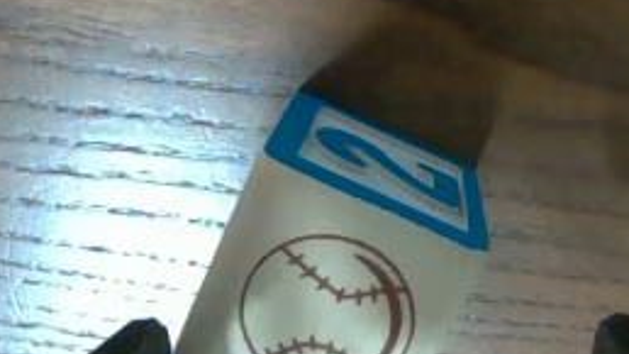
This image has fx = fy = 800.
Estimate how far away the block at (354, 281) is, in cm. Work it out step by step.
True size: about 2.8 cm
Edge pixels: (226, 223), (450, 325)
Size in pixels = sqrt((450 - 226)^2 + (325 - 223)^2) = 246 px
Distance = focal length * true size / size in pixels = 800 * 2.8 / 246 = 9.1 cm
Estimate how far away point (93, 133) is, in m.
0.12
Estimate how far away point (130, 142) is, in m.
0.12
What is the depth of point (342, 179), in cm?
9.3
